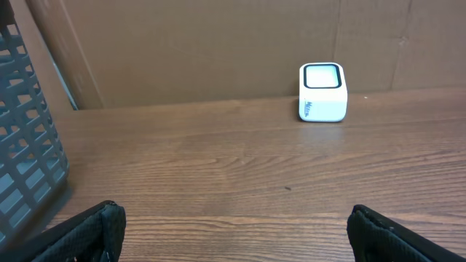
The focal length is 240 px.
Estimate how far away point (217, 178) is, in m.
0.366
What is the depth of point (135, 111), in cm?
62.6
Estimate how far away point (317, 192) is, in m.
0.321
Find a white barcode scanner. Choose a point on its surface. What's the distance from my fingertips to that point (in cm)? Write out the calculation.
Where the fingertips would meet: at (231, 215), depth: about 9.5 cm
White barcode scanner: at (322, 84), depth: about 47.5 cm
Forward = object depth - fingertip depth = 47.5 - 9.5 = 38.0 cm
Right of the fingertips: about 18.0 cm
Down from the fingertips: about -13.0 cm
Straight-line distance = sqrt(forward^2 + right^2 + down^2) = sqrt(38.0^2 + 18.0^2 + (-13.0)^2) = 44.0 cm
